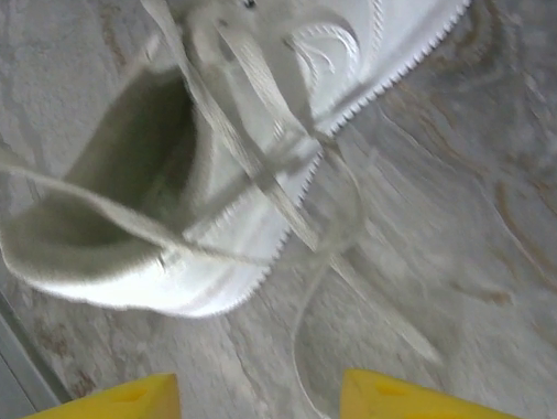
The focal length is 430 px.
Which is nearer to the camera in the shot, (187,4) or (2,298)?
(187,4)

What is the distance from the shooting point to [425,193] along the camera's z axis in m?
0.208

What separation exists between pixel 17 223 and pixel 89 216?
0.025 meters

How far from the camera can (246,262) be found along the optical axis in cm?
19.5

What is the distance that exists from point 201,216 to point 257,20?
0.071m

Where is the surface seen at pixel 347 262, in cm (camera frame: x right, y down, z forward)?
(3.4, 2.6, 21.3)

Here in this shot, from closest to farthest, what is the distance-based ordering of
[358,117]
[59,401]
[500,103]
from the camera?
[500,103], [358,117], [59,401]

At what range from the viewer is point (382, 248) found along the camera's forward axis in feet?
0.687

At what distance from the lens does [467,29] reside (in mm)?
219

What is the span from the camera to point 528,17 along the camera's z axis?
0.210 metres

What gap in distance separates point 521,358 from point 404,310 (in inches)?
1.93

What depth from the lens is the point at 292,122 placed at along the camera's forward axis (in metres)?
0.166

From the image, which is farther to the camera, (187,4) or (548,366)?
(548,366)

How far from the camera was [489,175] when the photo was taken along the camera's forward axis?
0.654 feet

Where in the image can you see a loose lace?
(362, 288)

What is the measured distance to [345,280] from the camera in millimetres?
213

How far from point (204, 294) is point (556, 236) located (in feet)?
0.501

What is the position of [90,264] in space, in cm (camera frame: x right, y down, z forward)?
(-6.5, 1.9, 14.3)
